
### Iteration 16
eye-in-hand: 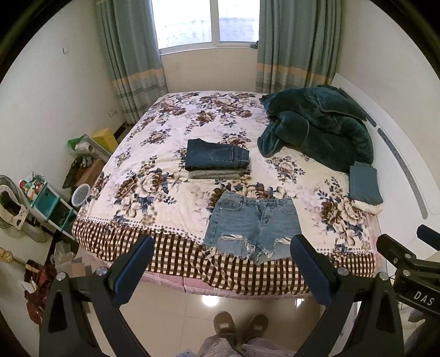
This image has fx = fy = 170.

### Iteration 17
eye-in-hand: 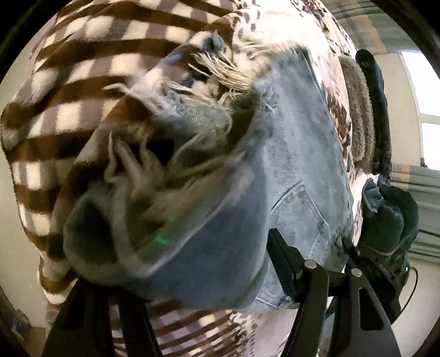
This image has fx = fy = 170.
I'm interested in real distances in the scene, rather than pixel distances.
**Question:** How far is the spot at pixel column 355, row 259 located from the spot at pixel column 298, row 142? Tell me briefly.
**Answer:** Straight line: 262 millimetres.

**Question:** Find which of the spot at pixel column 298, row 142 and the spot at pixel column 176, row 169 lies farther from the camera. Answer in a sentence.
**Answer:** The spot at pixel column 298, row 142 is further.

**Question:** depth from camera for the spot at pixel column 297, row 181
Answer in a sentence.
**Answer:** The spot at pixel column 297, row 181 sits about 154 millimetres away.

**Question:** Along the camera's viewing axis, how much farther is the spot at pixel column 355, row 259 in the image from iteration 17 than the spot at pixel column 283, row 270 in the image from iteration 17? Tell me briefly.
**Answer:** By about 134 millimetres.

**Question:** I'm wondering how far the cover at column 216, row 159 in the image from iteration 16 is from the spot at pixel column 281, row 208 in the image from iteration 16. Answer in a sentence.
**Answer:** The distance is about 413 millimetres.

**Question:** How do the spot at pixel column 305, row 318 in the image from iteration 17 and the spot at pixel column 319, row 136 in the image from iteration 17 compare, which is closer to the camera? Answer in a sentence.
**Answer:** It's the spot at pixel column 305, row 318 in the image from iteration 17.

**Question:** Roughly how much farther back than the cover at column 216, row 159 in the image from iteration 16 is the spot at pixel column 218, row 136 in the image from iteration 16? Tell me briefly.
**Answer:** Just about 280 millimetres.

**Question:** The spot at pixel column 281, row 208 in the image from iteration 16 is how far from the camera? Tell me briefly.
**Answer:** Looks like 787 millimetres.

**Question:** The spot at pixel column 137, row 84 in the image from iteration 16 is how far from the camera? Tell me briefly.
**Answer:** 1747 millimetres or so.

